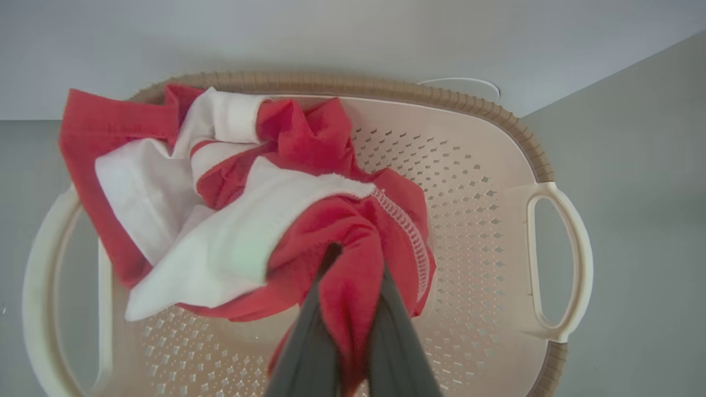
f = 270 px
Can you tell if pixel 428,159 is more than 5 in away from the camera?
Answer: yes
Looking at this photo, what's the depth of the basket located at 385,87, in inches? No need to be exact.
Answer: 8 in
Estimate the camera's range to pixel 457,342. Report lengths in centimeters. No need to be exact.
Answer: 22 cm
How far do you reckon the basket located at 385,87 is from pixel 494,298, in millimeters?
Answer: 181 mm
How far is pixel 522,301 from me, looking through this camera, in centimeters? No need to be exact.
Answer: 19 cm
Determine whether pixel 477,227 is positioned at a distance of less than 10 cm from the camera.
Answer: no
